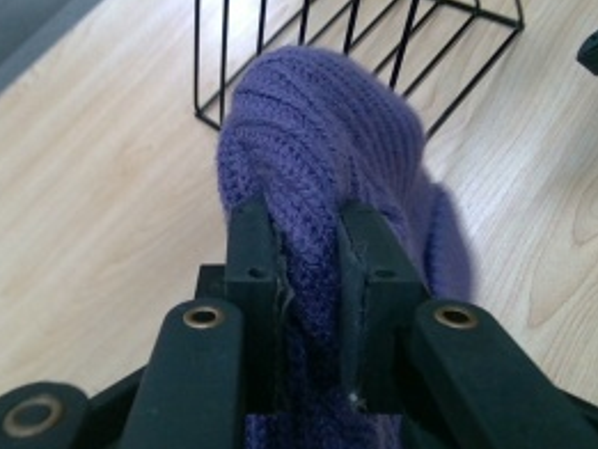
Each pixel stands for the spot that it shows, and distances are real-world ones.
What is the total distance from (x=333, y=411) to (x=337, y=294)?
0.070ft

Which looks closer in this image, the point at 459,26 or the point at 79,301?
the point at 79,301

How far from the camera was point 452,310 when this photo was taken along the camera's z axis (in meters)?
0.07

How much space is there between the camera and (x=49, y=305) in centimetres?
33.3

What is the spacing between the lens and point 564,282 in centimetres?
28.3

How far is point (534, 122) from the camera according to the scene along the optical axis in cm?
33.0

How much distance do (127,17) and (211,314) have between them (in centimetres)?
46.7

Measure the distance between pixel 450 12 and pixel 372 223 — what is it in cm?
34.6

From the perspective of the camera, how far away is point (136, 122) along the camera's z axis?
1.296 feet

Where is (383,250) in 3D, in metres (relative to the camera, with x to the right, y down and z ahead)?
(0.014, 0.004, 0.086)

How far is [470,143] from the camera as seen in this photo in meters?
0.33

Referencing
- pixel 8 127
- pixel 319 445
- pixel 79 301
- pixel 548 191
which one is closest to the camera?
pixel 319 445

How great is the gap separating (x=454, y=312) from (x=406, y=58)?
332mm

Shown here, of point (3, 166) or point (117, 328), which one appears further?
point (3, 166)

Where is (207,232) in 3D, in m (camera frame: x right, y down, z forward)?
(-0.063, 0.006, 0.337)

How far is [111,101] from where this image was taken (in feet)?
1.35

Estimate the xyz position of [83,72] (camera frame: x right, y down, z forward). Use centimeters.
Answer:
(-19.8, -14.0, 43.6)

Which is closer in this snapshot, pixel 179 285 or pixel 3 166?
pixel 179 285

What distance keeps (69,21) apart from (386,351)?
1632 millimetres

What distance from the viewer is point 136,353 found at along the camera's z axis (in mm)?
307

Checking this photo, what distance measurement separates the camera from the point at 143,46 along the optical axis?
0.44 metres

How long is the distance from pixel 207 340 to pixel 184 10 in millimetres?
448

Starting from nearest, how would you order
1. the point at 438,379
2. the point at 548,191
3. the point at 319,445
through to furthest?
the point at 438,379, the point at 319,445, the point at 548,191
